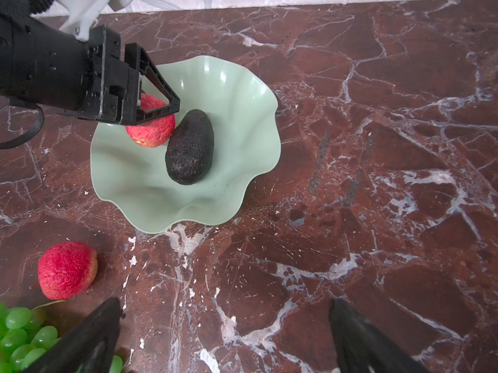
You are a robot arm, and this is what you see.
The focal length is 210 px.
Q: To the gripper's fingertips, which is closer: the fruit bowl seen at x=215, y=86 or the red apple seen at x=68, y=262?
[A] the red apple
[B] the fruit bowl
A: A
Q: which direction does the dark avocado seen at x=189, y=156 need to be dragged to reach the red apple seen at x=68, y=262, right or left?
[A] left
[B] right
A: A
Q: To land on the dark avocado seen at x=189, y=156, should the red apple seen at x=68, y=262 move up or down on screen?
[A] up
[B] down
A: A
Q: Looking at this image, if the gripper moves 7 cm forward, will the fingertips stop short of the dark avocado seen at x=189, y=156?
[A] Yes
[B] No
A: A
